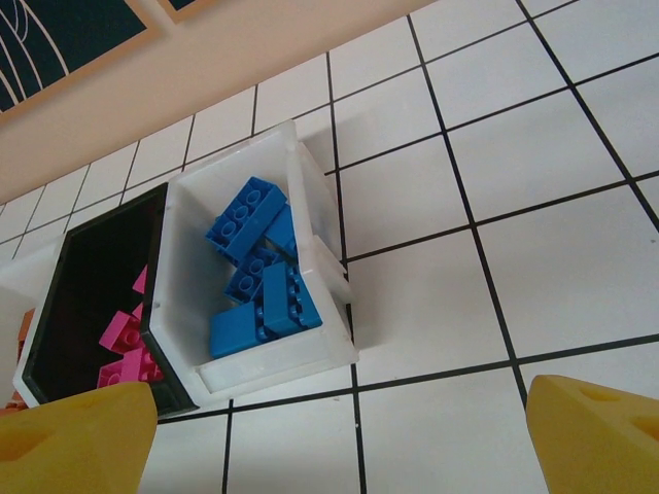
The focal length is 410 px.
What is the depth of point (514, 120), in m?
0.321
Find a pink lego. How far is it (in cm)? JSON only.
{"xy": [119, 339], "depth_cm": 34.4}
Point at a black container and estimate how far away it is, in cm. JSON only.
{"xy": [106, 252], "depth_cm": 38.0}
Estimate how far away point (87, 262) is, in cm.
36.9
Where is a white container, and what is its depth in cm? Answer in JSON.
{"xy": [193, 275], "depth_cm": 30.6}
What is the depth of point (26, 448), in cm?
7.0
